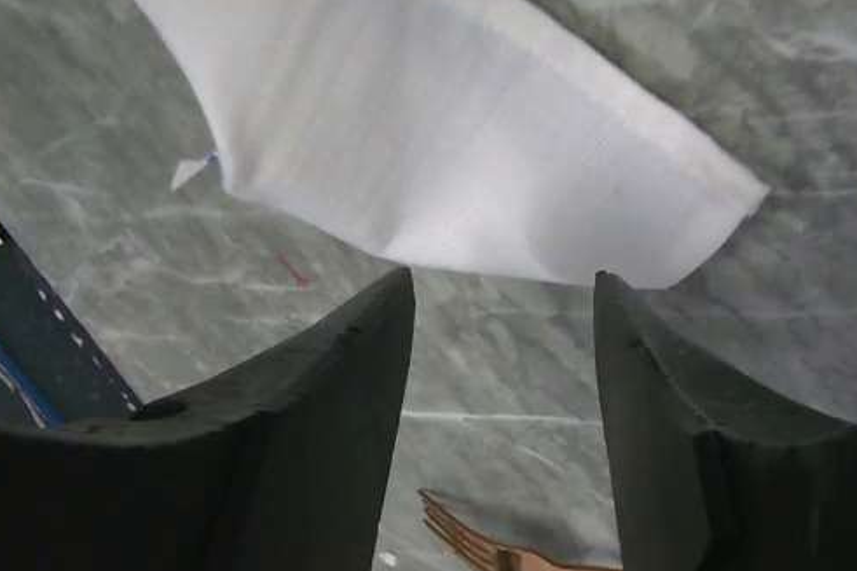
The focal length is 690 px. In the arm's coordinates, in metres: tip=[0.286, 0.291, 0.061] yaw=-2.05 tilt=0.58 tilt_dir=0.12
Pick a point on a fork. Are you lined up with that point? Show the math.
Fork: pixel (521, 570)
Spot straight below the gripper: (552, 225)
Gap right in the image ~ -0.010 m
Gap up in the image ~ -0.133 m
Image right, in the arm's axes = (cos(yaw), sin(yaw)) = (cos(-2.05), sin(-2.05)) = (-0.461, -0.887)
Image up, in the arm's axes = (-sin(yaw), cos(yaw)) = (0.887, -0.461)
Move = gap right * image right + gap up * image up = -0.010 * (-0.461, -0.887) + (-0.133) * (0.887, -0.461) = (-0.113, 0.070) m
Target = tip + move = (0.286, 0.291) + (-0.113, 0.070) = (0.173, 0.361) m
Length of the move = sqrt((-0.113)**2 + 0.070**2) = 0.133 m
Lined up (within 0.02 m)? 0.133 >= 0.02, so no
